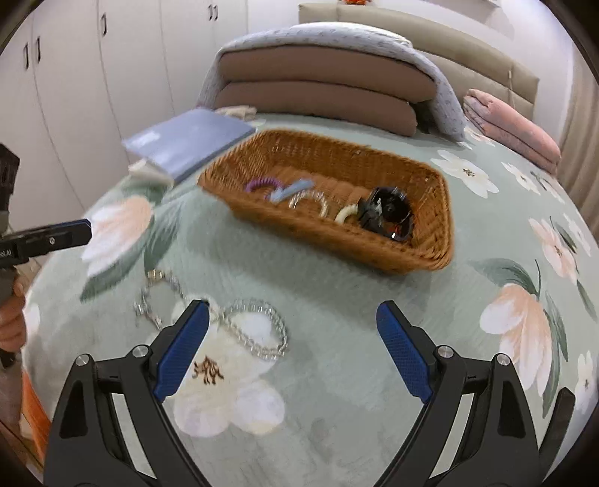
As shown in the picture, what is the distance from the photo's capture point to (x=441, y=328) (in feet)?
0.612

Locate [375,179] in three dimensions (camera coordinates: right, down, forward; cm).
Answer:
(12.3, -8.9, 31.7)

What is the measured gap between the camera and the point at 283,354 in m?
0.181

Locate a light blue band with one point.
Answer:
(290, 189)

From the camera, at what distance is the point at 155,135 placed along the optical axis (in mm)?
390

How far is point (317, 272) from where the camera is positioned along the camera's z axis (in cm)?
23.8

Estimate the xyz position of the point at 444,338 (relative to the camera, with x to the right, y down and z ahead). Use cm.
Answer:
(15.3, 9.9, 17.9)

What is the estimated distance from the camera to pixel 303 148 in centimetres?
34.5

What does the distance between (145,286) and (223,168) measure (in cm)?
17.5

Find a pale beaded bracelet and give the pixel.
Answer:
(316,204)

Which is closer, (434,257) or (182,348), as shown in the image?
(182,348)

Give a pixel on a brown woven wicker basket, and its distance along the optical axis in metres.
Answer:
(431, 259), 0.171 metres

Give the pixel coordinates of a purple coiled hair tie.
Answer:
(262, 184)

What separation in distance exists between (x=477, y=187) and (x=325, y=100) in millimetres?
445

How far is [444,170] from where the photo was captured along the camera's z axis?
416mm

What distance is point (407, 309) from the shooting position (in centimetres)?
20.5

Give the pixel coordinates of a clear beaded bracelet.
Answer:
(258,330)

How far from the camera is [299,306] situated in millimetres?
212

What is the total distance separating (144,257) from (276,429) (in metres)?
0.245

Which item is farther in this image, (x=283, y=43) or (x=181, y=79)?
(x=181, y=79)

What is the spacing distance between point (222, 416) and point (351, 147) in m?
0.359

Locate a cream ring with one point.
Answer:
[344,214]

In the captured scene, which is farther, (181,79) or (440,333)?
(181,79)
